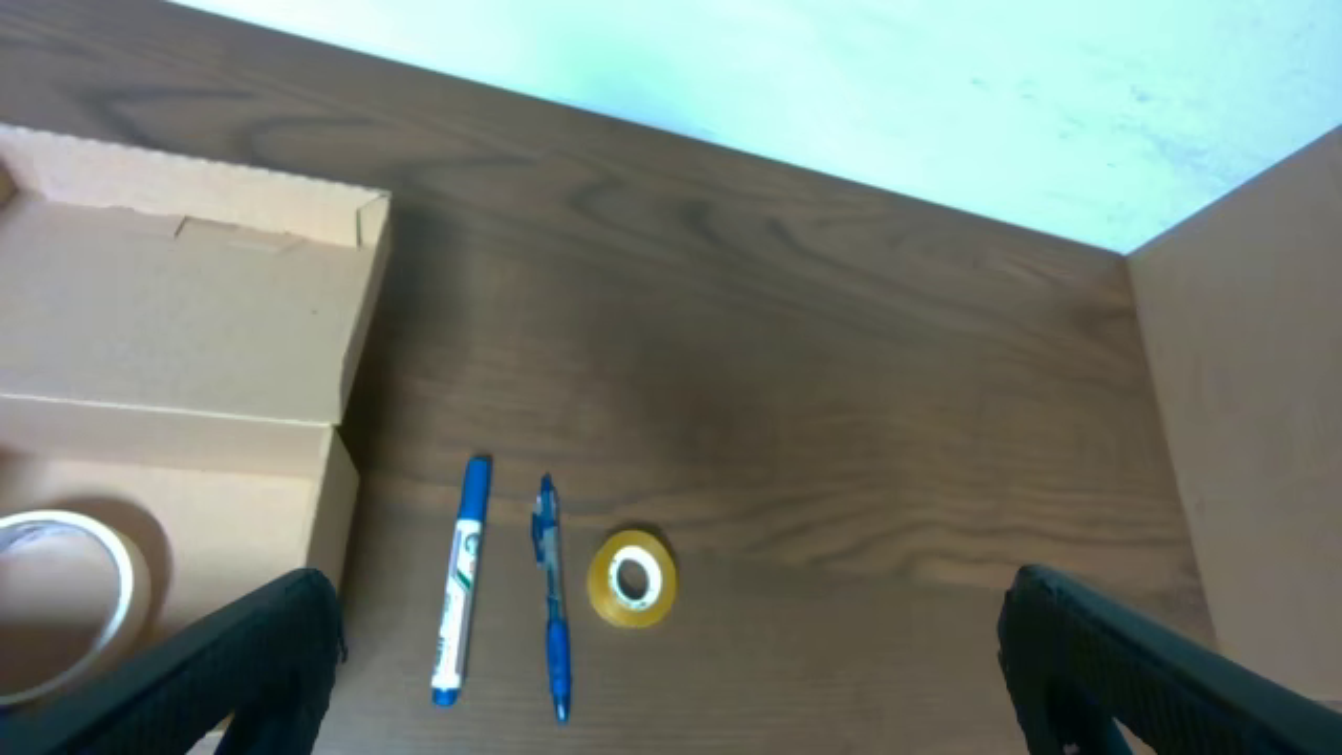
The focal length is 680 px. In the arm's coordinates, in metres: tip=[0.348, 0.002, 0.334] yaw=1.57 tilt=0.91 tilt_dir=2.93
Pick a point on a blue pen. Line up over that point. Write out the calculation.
Blue pen: pixel (458, 596)
Where the gripper would land: (512, 681)
Error right in the picture ≈ -0.036 m
Error up in the picture ≈ 0.045 m
Picture right, in the arm's axes = (cos(yaw), sin(yaw)) = (cos(1.57), sin(1.57)) = (0.001, 1.000)
Picture up, in the arm's axes = (-sin(yaw), cos(yaw)) = (-1.000, 0.001)
Move = error right × picture right + error up × picture up = -0.036 × (0.001, 1.000) + 0.045 × (-1.000, 0.001) = (-0.045, -0.036) m
Goal = tip + move = (0.348, 0.002) + (-0.045, -0.036) = (0.303, -0.034) m
Distance to move = √((-0.045)² + (-0.036)²) = 0.058 m
Already lined up (within 0.02 m)? 0.058 ≥ 0.02, so no
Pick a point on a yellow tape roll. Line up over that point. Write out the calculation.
Yellow tape roll: pixel (636, 611)
Where the gripper would land: (512, 681)
Error right in the picture ≈ 0.070 m
Error up in the picture ≈ 0.040 m
Picture right, in the arm's axes = (cos(yaw), sin(yaw)) = (cos(1.57), sin(1.57)) = (0.001, 1.000)
Picture up, in the arm's axes = (-sin(yaw), cos(yaw)) = (-1.000, 0.001)
Move = error right × picture right + error up × picture up = 0.070 × (0.001, 1.000) + 0.040 × (-1.000, 0.001) = (-0.040, 0.070) m
Goal = tip + move = (0.348, 0.002) + (-0.040, 0.070) = (0.308, 0.072) m
Distance to move = √((-0.040)² + 0.070²) = 0.081 m
Already lined up (within 0.02 m)? 0.081 ≥ 0.02, so no
